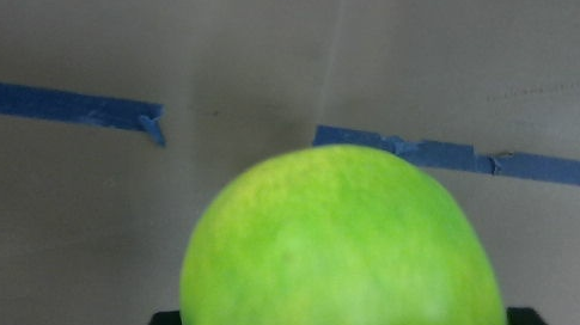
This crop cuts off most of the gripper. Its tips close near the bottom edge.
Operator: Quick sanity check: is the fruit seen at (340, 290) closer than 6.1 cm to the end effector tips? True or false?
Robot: True.
